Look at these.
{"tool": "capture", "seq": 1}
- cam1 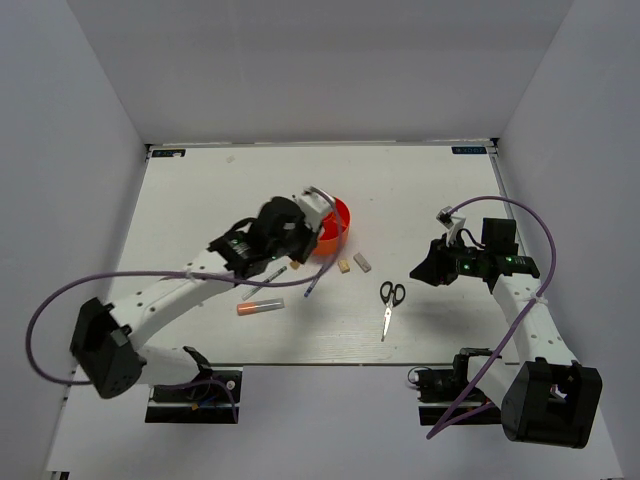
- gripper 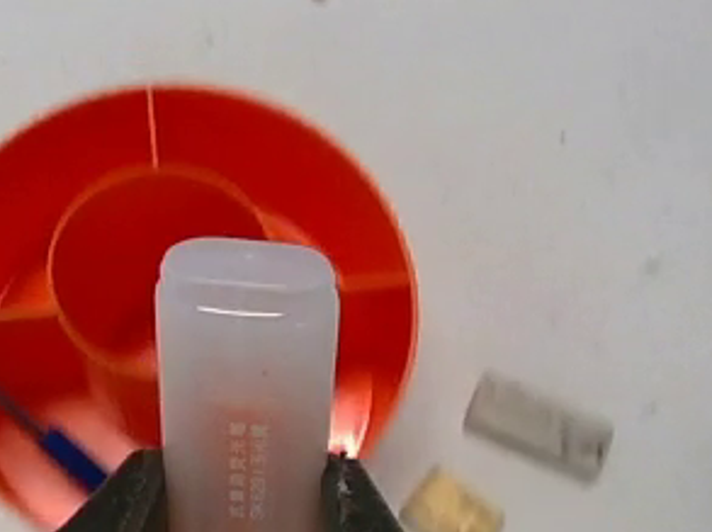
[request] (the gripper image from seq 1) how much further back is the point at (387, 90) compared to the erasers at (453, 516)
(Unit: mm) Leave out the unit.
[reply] 84
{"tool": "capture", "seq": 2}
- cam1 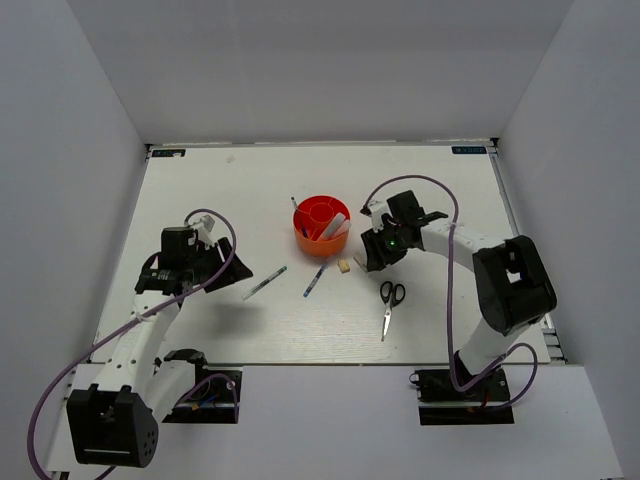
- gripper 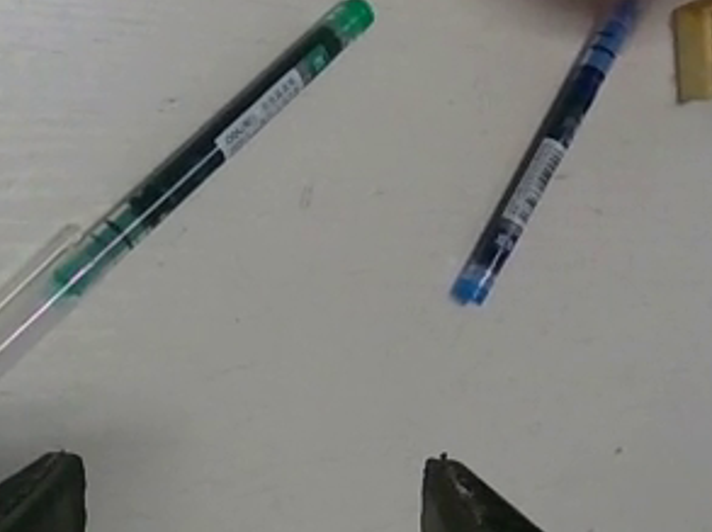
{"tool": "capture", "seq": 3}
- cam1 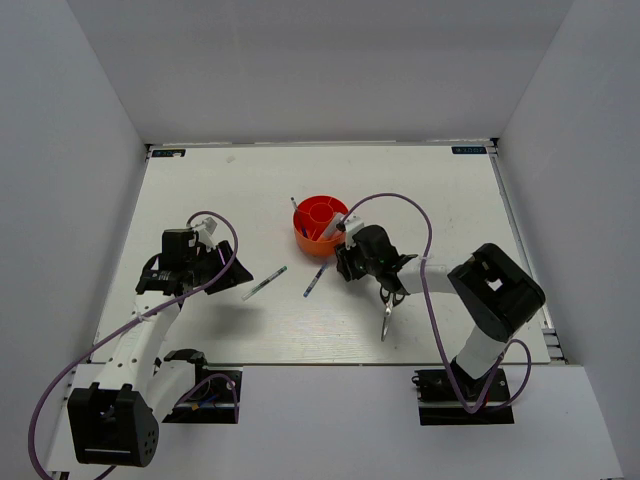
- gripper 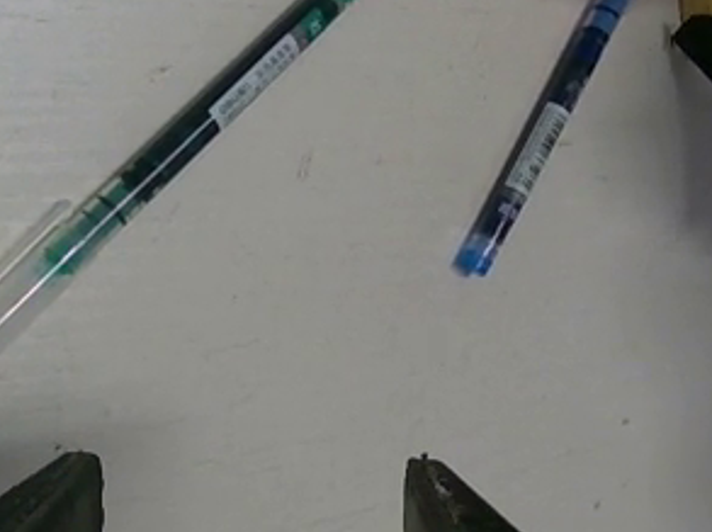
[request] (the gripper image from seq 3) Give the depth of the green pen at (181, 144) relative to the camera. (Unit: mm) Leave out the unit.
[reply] 232
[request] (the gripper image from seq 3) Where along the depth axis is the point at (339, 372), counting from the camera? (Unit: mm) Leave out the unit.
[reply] 283
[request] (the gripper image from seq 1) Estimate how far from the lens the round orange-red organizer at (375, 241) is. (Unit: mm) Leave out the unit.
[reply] 300
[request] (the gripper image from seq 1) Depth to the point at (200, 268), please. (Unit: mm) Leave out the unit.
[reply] 121
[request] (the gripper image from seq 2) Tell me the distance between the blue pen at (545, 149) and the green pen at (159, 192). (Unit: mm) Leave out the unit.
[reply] 136
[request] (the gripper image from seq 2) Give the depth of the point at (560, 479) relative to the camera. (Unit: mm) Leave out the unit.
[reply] 361
